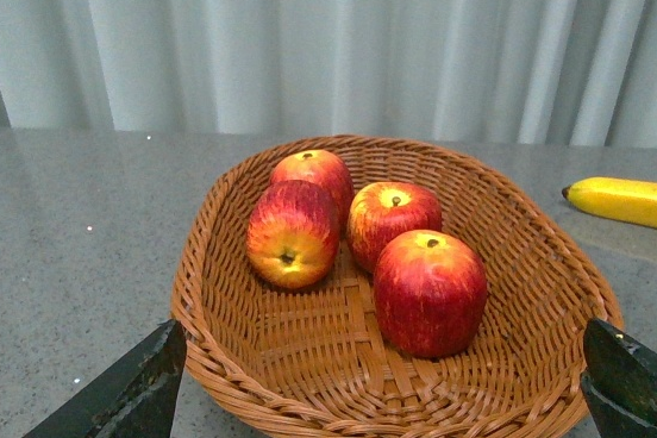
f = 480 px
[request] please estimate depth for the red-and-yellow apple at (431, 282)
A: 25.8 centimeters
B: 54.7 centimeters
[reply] A
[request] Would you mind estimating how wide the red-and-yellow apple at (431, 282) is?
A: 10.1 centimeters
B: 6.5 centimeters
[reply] B
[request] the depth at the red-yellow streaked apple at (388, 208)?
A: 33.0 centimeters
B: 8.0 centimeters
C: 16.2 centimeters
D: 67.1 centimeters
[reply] A
